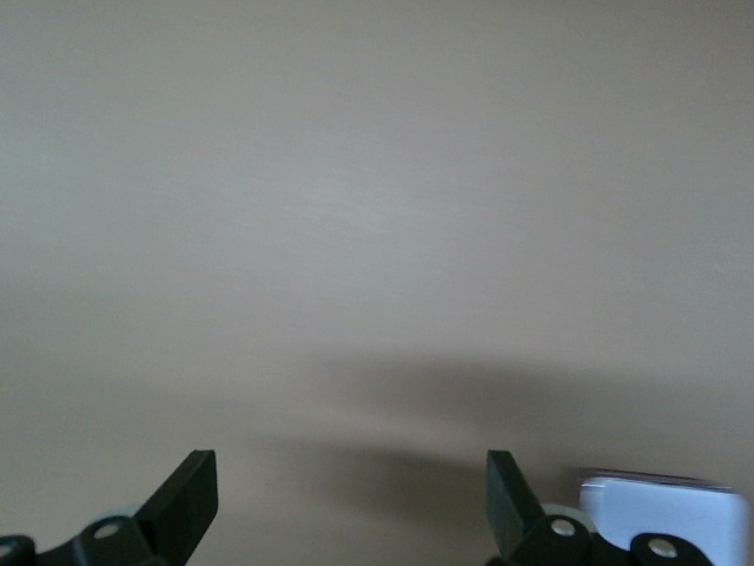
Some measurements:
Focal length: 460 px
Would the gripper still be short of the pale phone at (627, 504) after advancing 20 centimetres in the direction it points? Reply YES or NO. NO
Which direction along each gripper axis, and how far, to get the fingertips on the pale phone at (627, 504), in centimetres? right 14.7, then down 6.5, then forward 8.1
